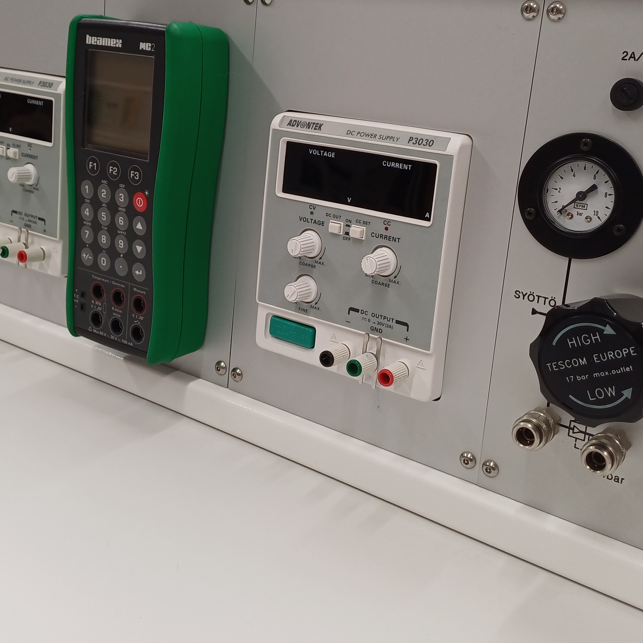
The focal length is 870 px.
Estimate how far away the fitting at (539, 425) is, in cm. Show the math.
Opposite edges: (516, 444), (556, 411)
Real size ≈ 2.6 cm
Size in the image = √((556 - 516)² + (444 - 411)²) = 52 px
Depth = focal length × real size / size in the image = 870 × 2.6 / 52 = 43.5 cm
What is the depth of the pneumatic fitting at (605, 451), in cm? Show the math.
Opposite edges: (624, 431), (590, 470)
Real size ≈ 2.5 cm
Size in the image = √((624 - 590)² + (470 - 431)²) = 52 px
Depth = focal length × real size / size in the image = 870 × 2.5 / 52 = 41.8 cm
